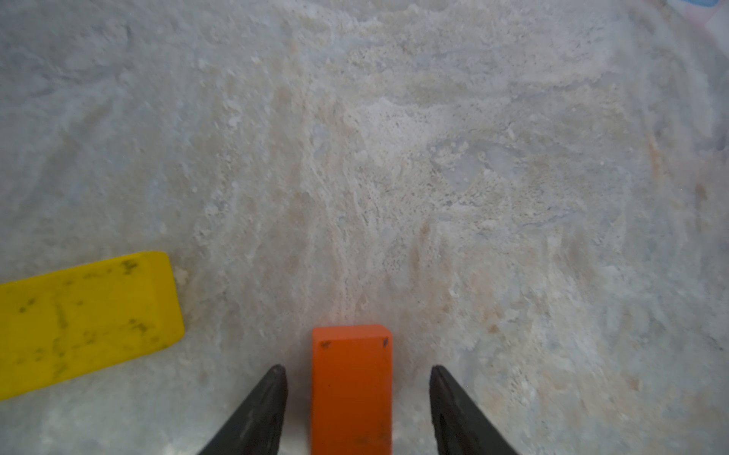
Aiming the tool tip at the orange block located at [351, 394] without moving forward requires 0.1 inches to the left and 0.0 inches down.
